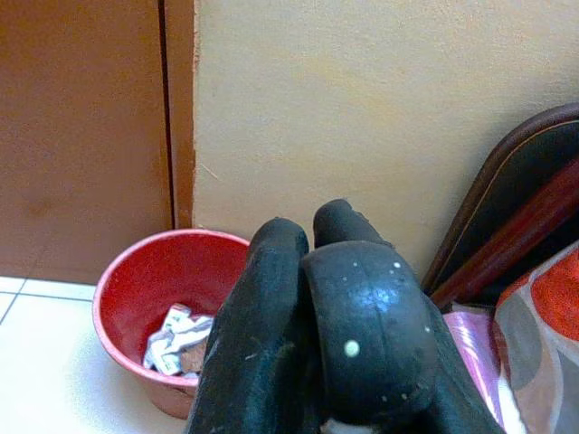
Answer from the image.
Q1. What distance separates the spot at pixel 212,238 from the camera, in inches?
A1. 26.3 inches

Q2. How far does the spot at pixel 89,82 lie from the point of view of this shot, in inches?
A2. 18.9 inches

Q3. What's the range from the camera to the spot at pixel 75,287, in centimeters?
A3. 82.6 centimeters

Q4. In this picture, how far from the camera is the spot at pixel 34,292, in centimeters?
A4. 80.3 centimeters

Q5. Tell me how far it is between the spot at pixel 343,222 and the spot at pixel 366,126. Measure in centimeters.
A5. 45.1 centimeters

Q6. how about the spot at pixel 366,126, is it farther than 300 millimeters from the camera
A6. yes

